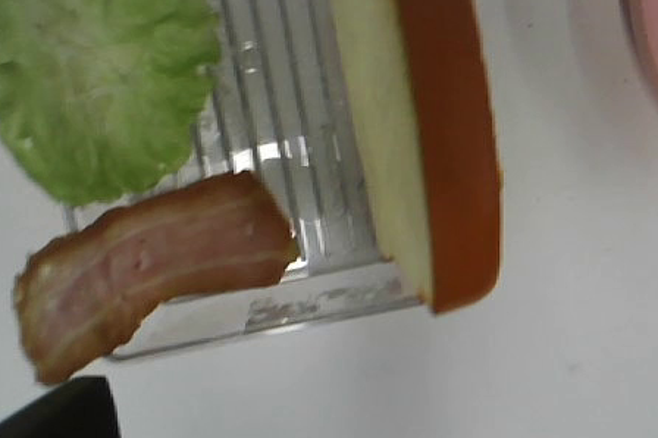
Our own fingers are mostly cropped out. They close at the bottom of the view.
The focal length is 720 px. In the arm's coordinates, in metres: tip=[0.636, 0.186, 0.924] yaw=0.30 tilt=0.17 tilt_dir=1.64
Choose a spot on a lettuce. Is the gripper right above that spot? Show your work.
Lettuce: pixel (94, 30)
Where the gripper would land: (384, 228)
Offset right in the image ≈ -0.108 m
Offset up in the image ≈ 0.073 m
Image right, in the arm's axes = (cos(yaw), sin(yaw)) = (cos(0.30), sin(0.30)) = (0.955, 0.296)
Image up, in the arm's axes = (-sin(yaw), cos(yaw)) = (-0.296, 0.955)
Move = offset right × image right + offset up × image up = -0.108 × (0.955, 0.296) + 0.073 × (-0.296, 0.955) = (-0.125, 0.038) m
Target = tip + move = (0.636, 0.186) + (-0.125, 0.038) = (0.511, 0.224) m
Distance to move = √((-0.125)² + 0.038²) = 0.131 m
Lined up (within 0.02 m)? 0.131 ≥ 0.02, so no
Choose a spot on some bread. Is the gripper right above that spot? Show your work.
Bread: pixel (401, 0)
Where the gripper would land: (384, 228)
Offset right in the image ≈ 0.000 m
Offset up in the image ≈ 0.075 m
Image right, in the arm's axes = (cos(yaw), sin(yaw)) = (cos(0.30), sin(0.30)) = (0.955, 0.296)
Image up, in the arm's axes = (-sin(yaw), cos(yaw)) = (-0.296, 0.955)
Move = offset right × image right + offset up × image up = 0.000 × (0.955, 0.296) + 0.075 × (-0.296, 0.955) = (-0.022, 0.072) m
Target = tip + move = (0.636, 0.186) + (-0.022, 0.072) = (0.614, 0.258) m
Distance to move = √((-0.022)² + 0.072²) = 0.075 m
Lined up (within 0.02 m)? 0.075 ≥ 0.02, so no
